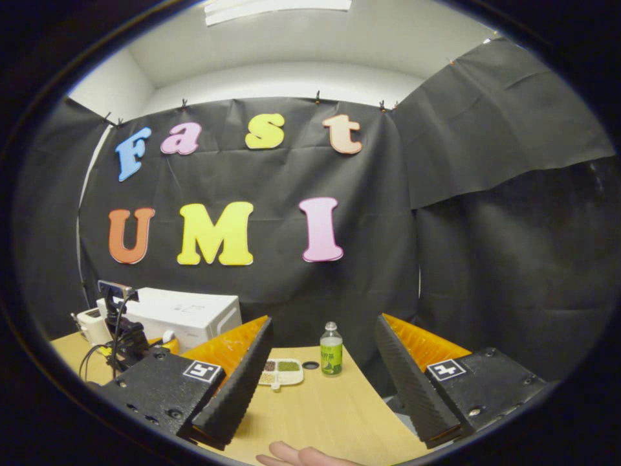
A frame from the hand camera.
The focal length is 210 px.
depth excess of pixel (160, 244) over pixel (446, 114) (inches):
7.4
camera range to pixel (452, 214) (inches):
26.0
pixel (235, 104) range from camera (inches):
35.5
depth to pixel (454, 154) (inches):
23.8
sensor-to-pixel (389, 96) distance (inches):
44.7
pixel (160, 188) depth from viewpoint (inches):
31.6
